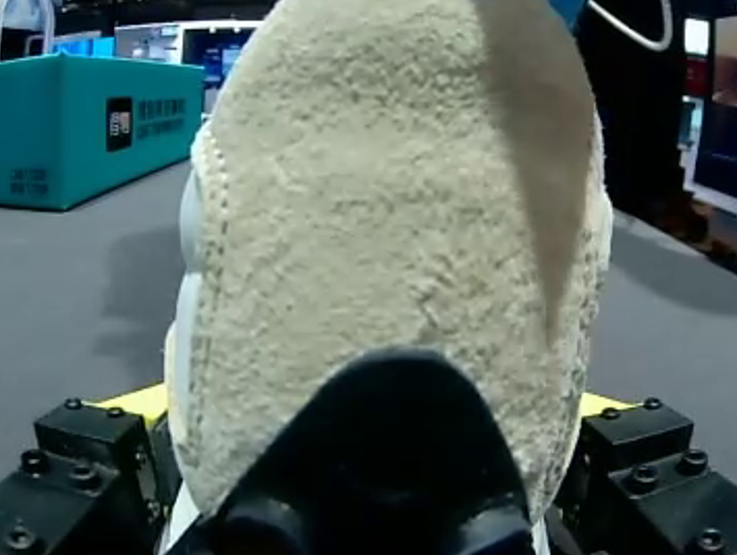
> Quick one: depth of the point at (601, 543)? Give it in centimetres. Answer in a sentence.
Looking through the camera, the point at (601, 543) is about 7.1 centimetres away.
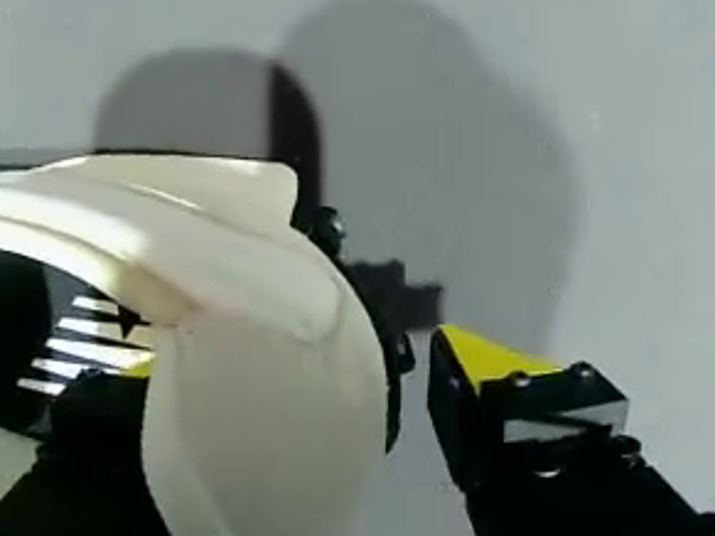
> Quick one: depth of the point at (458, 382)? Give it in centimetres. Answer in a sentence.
Looking through the camera, the point at (458, 382) is about 9.4 centimetres away.
